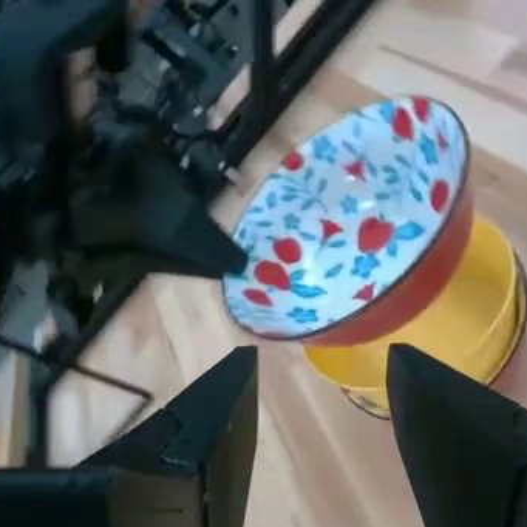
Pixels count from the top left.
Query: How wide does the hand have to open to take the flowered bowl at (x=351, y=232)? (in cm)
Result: The width of the flowered bowl at (x=351, y=232) is 11.3 centimeters.
